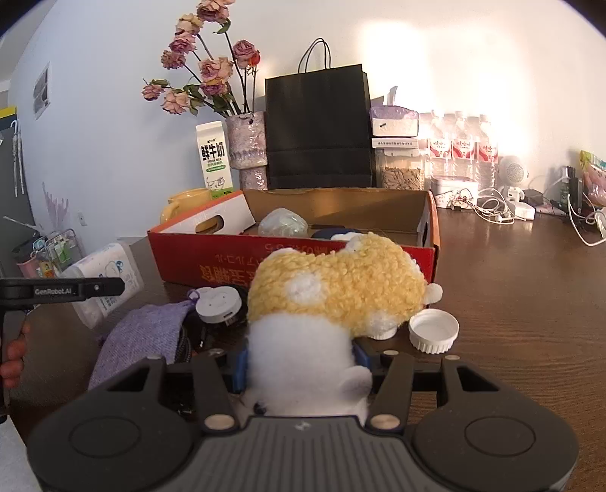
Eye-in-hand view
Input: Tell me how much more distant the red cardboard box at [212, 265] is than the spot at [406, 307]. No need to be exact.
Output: 0.16 m
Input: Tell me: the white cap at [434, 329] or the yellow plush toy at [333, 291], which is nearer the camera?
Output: the yellow plush toy
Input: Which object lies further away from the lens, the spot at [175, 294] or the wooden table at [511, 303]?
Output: the spot at [175, 294]
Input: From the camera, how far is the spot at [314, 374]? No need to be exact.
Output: 0.10 m
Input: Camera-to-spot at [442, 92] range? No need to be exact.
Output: 0.53 m
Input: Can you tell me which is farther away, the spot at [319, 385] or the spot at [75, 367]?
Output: the spot at [75, 367]
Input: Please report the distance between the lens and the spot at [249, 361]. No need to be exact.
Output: 0.10 m
